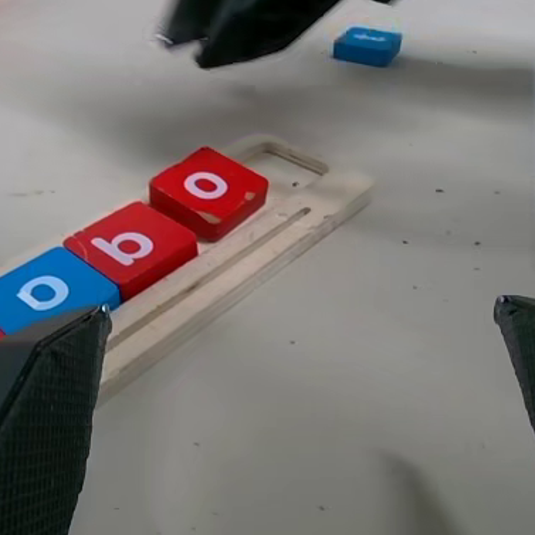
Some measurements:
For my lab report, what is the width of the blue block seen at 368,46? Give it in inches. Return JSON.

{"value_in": 0.9}

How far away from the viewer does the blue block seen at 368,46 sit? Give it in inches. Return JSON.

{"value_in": 12.2}

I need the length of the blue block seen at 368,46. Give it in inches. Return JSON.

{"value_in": 1.4}

